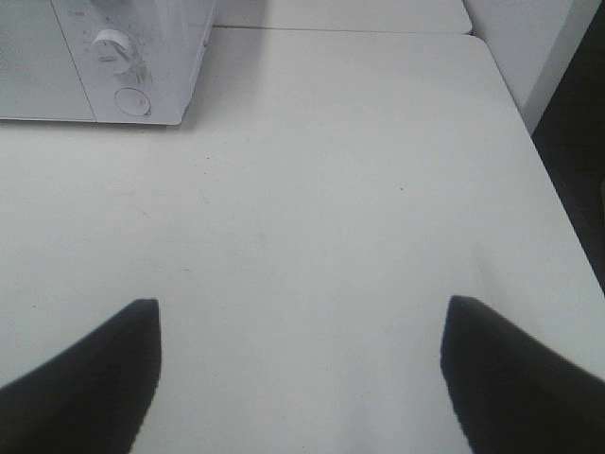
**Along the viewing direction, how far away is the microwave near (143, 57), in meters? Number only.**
0.456

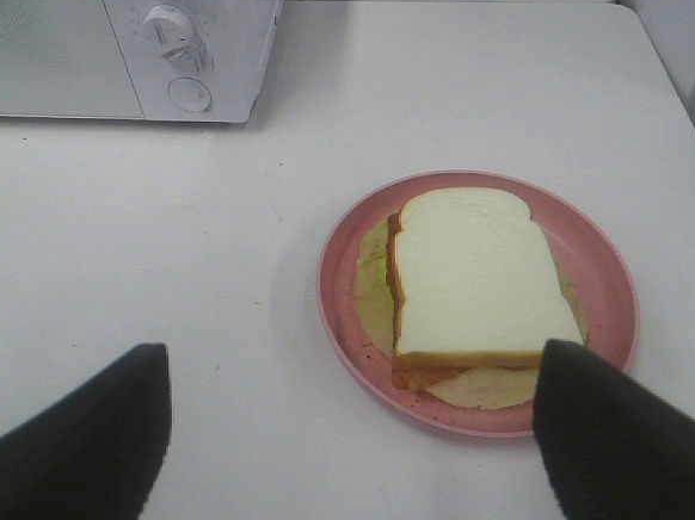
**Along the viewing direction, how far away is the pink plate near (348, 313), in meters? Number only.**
0.412

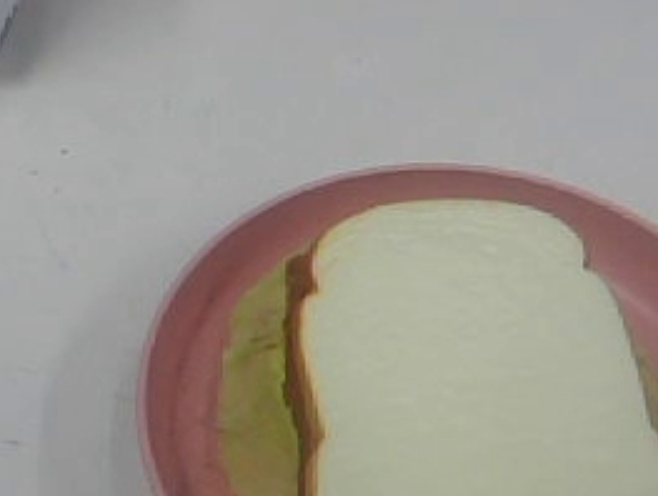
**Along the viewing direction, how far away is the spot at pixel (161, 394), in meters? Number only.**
0.411

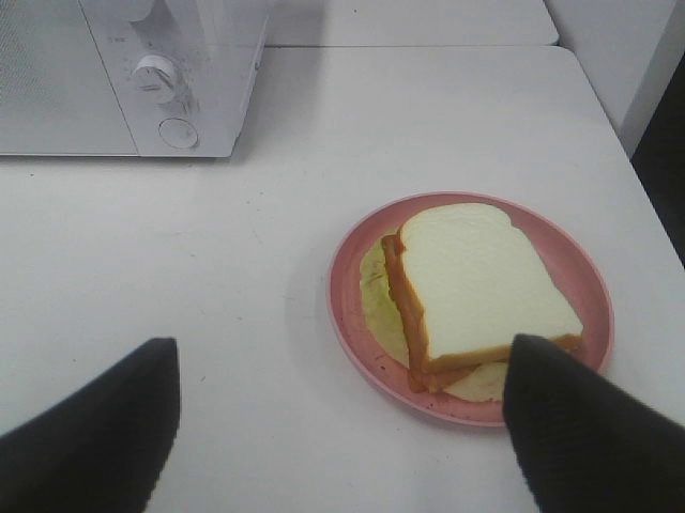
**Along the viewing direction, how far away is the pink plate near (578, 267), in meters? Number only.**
0.425

